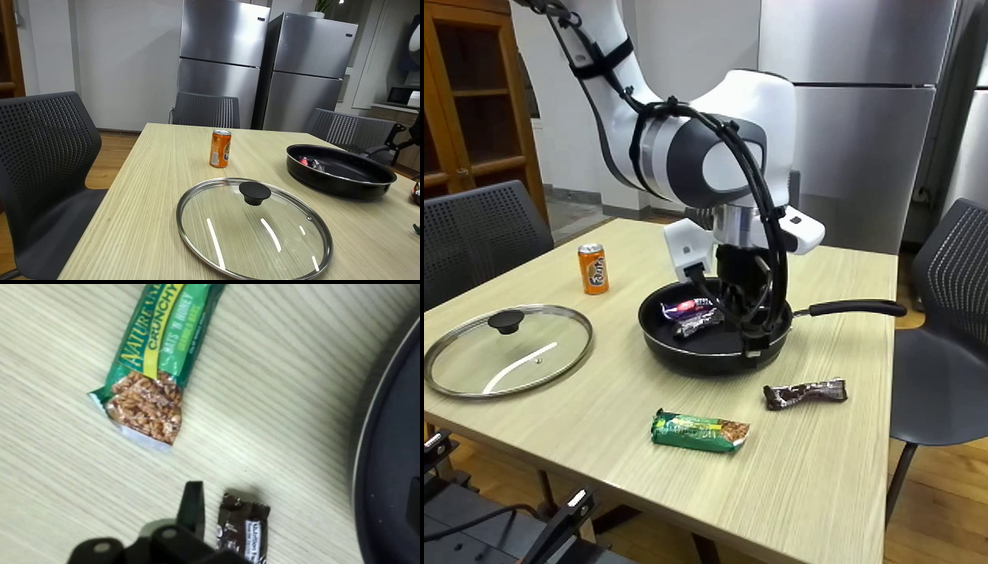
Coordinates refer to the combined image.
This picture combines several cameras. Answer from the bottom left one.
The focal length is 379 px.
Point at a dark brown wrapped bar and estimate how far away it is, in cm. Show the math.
Position in the image: (242, 528)
Opposite edges: (217, 528), (267, 531)
Apparent size = sqrt((267 - 217)^2 + (531 - 528)^2) = 50 px
Actual size: about 3.3 cm
Depth = focal length * actual size / apparent size = 379 * 3.3 / 50 = 25.0 cm
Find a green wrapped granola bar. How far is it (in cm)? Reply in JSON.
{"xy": [159, 356], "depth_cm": 20.5}
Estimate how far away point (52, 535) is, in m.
0.266
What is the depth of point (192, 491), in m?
0.143
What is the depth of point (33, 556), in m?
0.270
